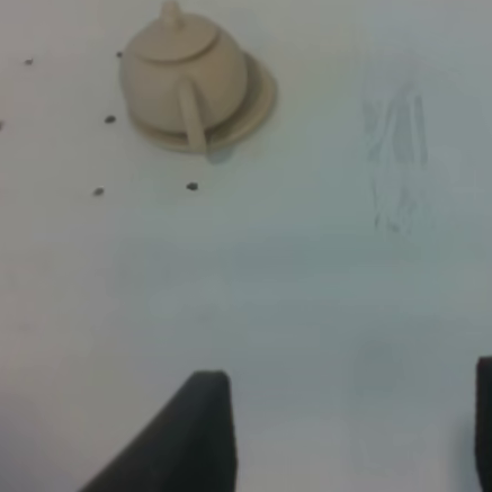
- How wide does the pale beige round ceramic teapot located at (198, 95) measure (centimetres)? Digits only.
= 9.7
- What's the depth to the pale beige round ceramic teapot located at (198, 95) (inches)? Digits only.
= 17.9
